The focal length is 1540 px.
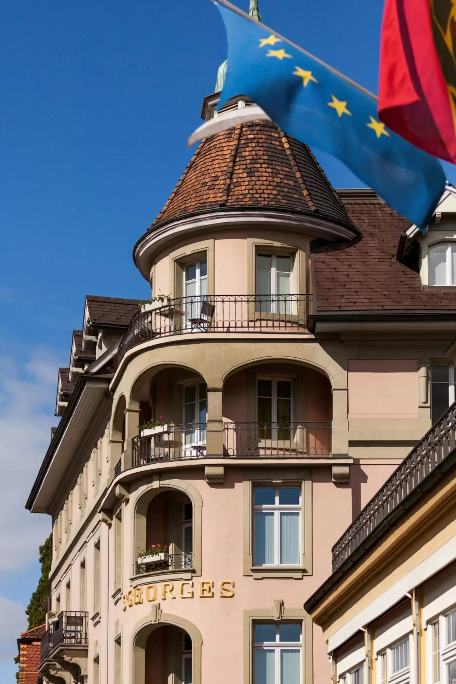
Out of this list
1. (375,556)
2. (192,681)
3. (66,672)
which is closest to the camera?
(375,556)

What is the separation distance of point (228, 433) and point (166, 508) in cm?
317

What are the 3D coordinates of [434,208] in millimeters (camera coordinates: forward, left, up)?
(17093, -2293, 1478)

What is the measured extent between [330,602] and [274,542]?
9.32 meters

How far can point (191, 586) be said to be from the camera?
129 ft

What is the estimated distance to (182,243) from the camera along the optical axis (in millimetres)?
42431

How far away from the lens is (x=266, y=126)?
4416 centimetres

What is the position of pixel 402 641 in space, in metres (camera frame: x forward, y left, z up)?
(24.11, -2.73, -4.70)

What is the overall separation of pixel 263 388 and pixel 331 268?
146 inches

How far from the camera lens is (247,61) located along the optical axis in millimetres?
17551

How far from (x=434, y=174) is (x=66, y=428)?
121 feet

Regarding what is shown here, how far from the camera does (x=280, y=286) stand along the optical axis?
41.9 meters

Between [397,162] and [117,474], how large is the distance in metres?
26.8

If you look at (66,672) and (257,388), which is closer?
(257,388)

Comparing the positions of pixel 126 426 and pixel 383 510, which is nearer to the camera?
pixel 383 510

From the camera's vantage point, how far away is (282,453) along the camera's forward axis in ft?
133

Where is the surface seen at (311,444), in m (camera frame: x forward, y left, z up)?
(40.69, -2.21, -2.72)

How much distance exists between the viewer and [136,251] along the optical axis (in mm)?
43874

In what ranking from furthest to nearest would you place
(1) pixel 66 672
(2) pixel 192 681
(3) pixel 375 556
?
(1) pixel 66 672, (2) pixel 192 681, (3) pixel 375 556

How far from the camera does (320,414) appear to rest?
135 ft

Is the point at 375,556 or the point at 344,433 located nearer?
the point at 375,556

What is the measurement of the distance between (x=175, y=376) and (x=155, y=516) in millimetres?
3867

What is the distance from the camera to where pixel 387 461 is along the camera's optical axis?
3968 cm
